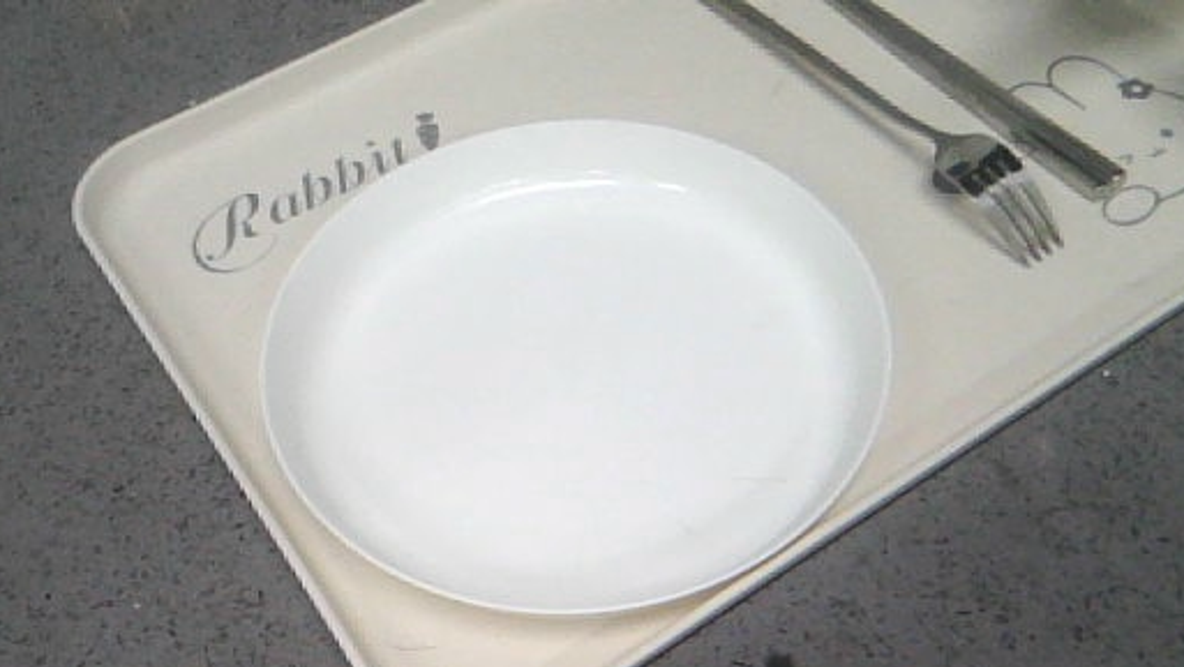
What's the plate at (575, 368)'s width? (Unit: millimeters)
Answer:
Best guess: 183 millimeters.
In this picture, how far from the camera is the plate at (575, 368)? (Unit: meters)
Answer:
I'd estimate 0.350 meters.
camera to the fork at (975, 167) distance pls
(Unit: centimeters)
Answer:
36.7 centimeters, roughly.
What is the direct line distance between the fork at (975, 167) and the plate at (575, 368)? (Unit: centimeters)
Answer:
Roughly 14.6 centimeters in a straight line.
